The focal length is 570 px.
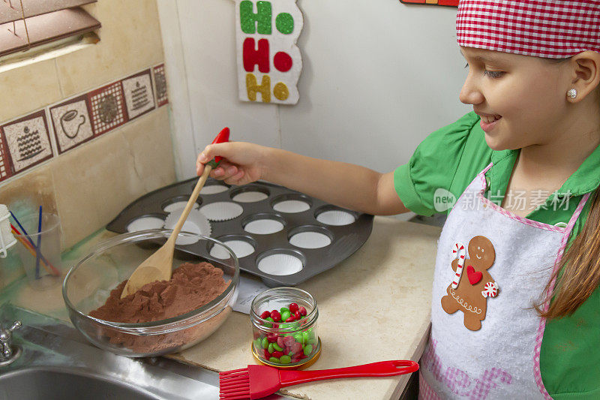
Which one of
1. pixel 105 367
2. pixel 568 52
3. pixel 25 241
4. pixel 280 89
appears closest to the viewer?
pixel 568 52

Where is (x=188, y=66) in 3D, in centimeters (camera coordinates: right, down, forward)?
(-26, -31, 134)

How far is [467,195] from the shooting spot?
3.05 feet

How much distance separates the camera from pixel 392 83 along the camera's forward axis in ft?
3.86

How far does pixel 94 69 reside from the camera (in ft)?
3.78

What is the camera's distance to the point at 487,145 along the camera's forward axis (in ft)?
2.92

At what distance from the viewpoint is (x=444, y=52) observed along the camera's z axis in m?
1.11

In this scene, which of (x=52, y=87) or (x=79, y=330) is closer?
(x=79, y=330)

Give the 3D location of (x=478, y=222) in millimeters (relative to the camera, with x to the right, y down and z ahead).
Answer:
(276, 35, 884)

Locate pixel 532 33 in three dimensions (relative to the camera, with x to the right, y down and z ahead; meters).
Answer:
(0.29, -0.20, 0.70)

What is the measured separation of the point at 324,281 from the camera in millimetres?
1039

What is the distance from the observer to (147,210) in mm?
1241

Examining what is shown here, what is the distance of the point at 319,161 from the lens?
1.13m

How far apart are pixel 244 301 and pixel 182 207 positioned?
358 millimetres

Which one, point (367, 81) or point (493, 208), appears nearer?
point (493, 208)

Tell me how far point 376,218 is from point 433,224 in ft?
0.41

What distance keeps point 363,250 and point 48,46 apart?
714 millimetres

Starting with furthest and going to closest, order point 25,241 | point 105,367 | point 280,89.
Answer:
point 280,89 > point 25,241 > point 105,367

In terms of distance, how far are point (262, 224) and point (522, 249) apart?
0.55 meters

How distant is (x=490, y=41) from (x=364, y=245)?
51 centimetres

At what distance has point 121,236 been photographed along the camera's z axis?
108 centimetres

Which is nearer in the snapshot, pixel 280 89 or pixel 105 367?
pixel 105 367

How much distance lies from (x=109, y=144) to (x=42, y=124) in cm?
18
